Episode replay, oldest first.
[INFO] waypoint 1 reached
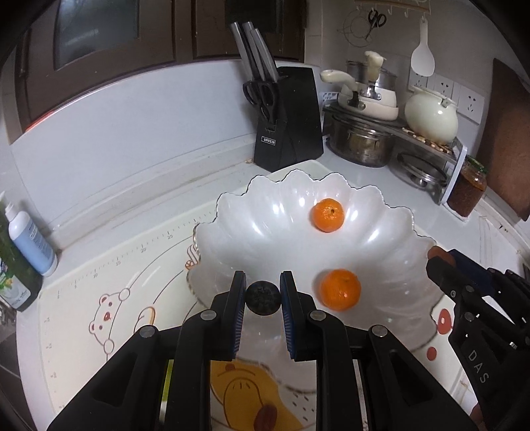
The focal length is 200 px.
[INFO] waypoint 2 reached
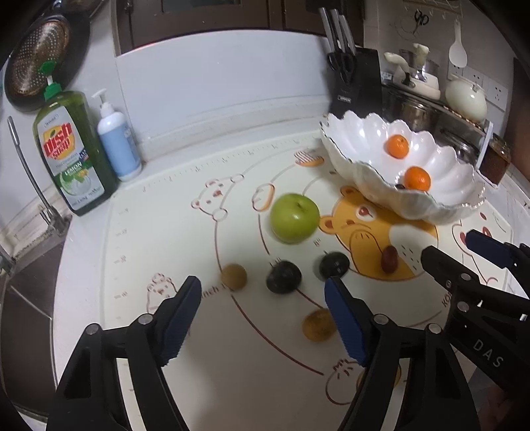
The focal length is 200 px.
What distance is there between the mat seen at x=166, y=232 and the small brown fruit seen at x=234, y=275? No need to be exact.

The distance from the mat seen at x=166, y=232 to the small brown fruit seen at x=234, y=275 is 117 mm.

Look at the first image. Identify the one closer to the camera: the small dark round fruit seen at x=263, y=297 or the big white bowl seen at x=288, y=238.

Checking the small dark round fruit seen at x=263, y=297 against the big white bowl seen at x=288, y=238, the one with less depth is the small dark round fruit.

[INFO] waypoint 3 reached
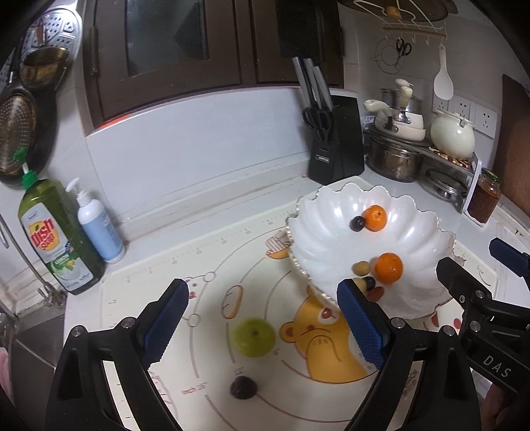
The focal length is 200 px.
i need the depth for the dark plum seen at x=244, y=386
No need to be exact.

Measured from the camera, the dark plum seen at x=244, y=386 is 158 mm away.

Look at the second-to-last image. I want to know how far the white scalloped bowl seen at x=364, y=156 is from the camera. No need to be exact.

The distance from the camera to the white scalloped bowl seen at x=364, y=156 is 320 mm.

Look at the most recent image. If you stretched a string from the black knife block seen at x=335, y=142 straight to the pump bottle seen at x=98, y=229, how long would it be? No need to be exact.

The 3D distance between the black knife block seen at x=335, y=142 and the pump bottle seen at x=98, y=229 comes to 540 mm.

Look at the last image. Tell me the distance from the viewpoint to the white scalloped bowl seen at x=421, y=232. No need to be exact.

The estimated depth of the white scalloped bowl seen at x=421, y=232 from the camera is 290 mm.

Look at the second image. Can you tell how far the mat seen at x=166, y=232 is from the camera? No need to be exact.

The distance from the camera to the mat seen at x=166, y=232 is 228 mm.

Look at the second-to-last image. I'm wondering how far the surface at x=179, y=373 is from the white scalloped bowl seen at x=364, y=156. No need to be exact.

The white scalloped bowl seen at x=364, y=156 and the surface at x=179, y=373 sit about 403 mm from each other.

